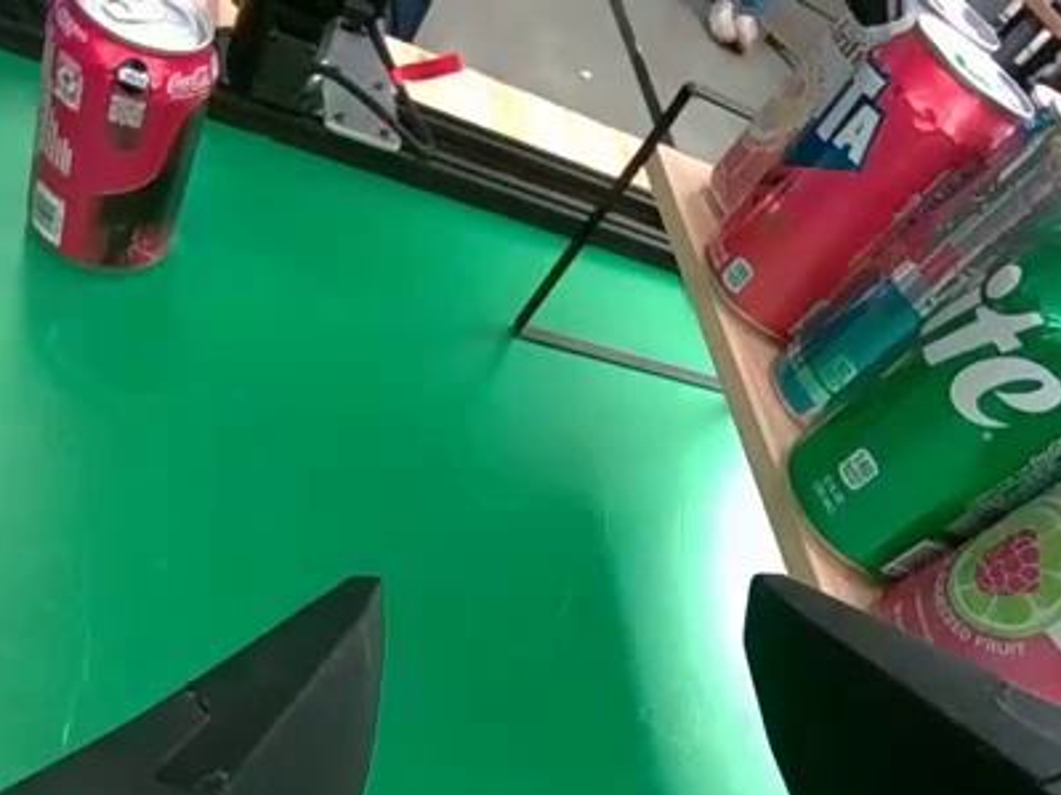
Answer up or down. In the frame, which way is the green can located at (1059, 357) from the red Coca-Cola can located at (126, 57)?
Down

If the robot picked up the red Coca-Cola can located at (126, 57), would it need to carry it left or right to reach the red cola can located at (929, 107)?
Right

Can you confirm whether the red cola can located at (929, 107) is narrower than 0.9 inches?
No

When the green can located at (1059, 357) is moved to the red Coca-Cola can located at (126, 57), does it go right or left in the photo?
Left

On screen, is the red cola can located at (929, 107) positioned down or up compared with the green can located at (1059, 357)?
Up

